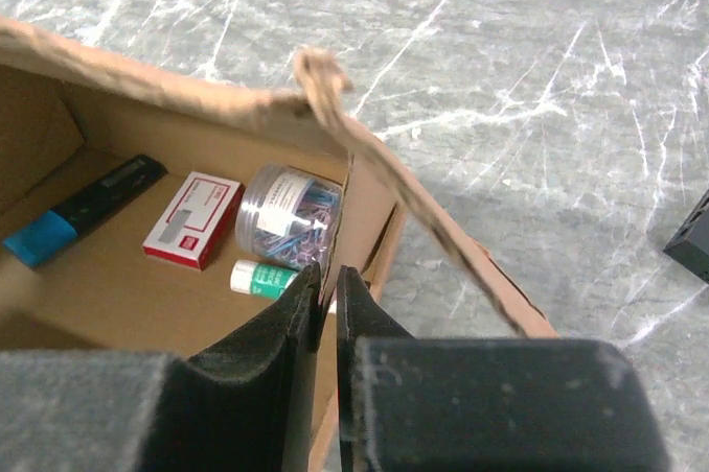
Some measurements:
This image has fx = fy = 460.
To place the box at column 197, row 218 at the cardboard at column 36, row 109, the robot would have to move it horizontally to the left in the image.
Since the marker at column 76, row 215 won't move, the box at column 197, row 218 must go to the left in the image to meet it.
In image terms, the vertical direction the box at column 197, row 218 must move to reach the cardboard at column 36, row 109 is up.
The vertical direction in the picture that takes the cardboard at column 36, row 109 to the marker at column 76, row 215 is down.
